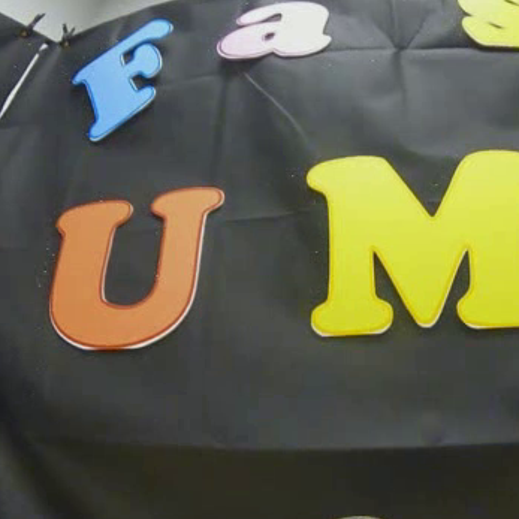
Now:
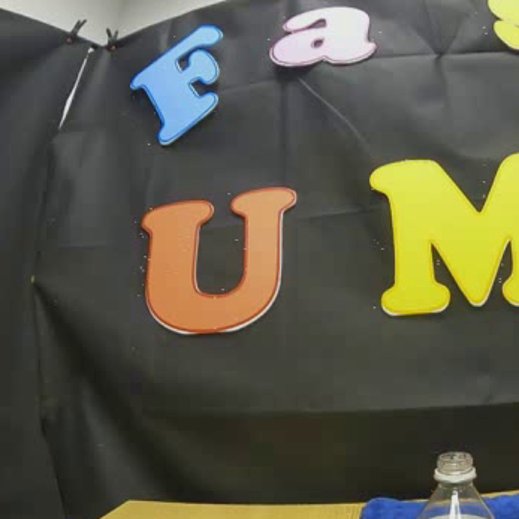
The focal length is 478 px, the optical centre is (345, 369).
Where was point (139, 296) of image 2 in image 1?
[43, 305]
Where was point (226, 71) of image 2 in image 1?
[170, 64]
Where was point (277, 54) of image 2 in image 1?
[224, 47]
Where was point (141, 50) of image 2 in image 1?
[91, 45]
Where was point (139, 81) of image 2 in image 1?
[82, 76]
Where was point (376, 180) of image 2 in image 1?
[313, 177]
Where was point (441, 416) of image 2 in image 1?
[378, 459]
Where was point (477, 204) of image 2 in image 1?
[431, 207]
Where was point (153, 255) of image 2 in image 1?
[62, 259]
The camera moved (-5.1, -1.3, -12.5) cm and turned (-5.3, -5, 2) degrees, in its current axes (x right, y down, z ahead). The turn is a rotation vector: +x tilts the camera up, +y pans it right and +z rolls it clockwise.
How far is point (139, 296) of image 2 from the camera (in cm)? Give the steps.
Match in image 1: (43, 305)
Lens distortion: too large to triangulate
Estimated depth ≈ 78.6 cm
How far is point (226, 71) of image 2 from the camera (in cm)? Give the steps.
Match in image 1: (170, 64)
Lens distortion: too large to triangulate
Estimated depth ≈ 78.4 cm
